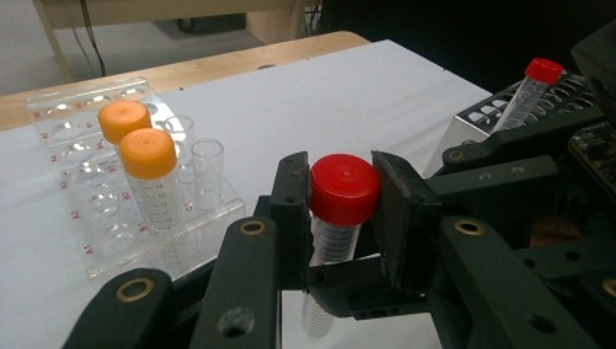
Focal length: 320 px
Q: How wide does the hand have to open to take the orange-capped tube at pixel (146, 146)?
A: about 20 millimetres
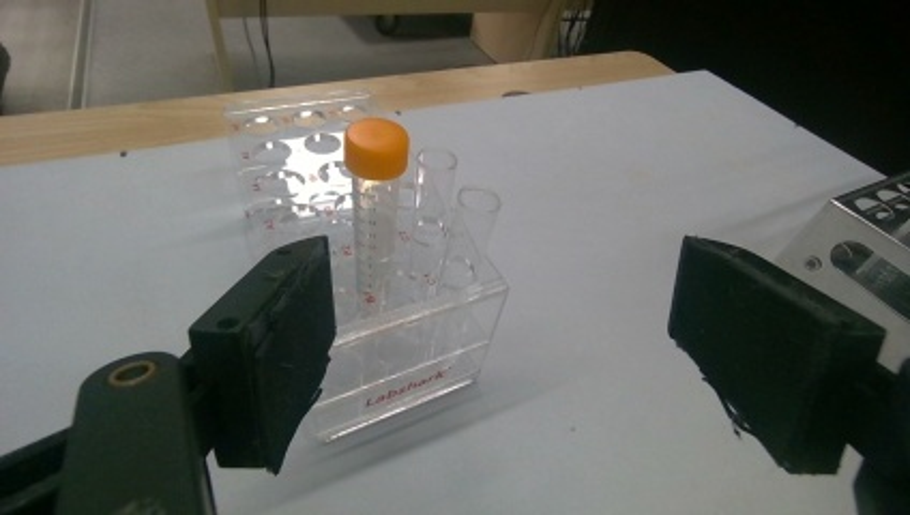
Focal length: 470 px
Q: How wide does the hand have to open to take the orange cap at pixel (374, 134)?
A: about 19 millimetres
